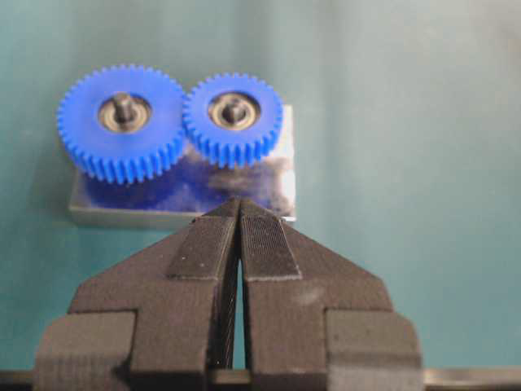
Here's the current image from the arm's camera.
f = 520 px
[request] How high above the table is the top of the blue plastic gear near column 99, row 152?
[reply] about 6.3 cm
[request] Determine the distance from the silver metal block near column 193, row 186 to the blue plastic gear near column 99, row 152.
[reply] about 6.9 cm
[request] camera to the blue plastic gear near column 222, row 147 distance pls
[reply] about 30.5 cm
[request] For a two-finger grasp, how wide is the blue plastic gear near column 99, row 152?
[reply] about 7.6 cm
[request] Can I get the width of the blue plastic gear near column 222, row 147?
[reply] about 6.1 cm
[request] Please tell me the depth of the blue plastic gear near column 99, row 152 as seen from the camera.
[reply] about 30.9 cm
